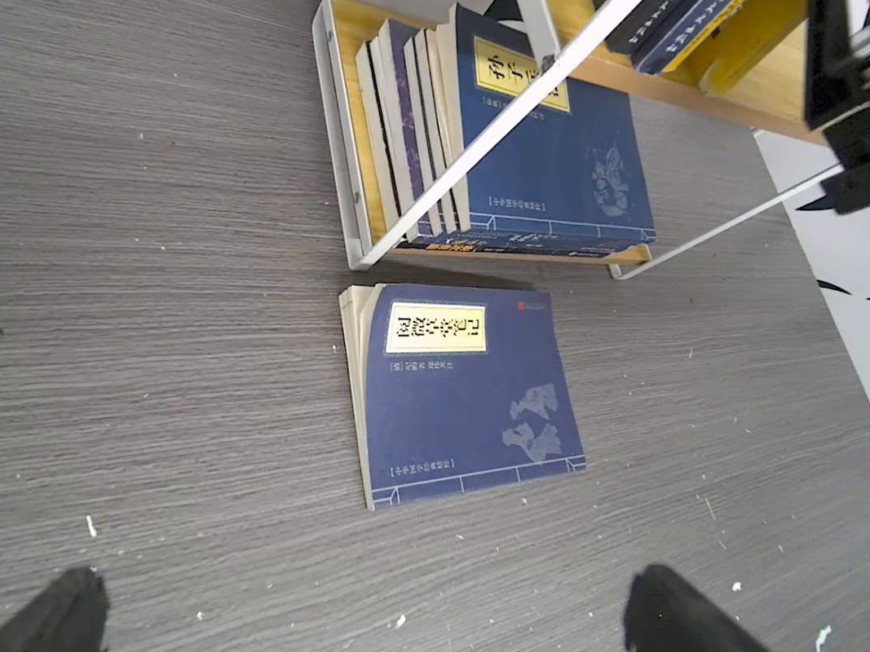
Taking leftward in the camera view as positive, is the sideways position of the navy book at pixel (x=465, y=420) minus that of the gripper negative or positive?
Negative
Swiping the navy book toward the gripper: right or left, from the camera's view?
Left
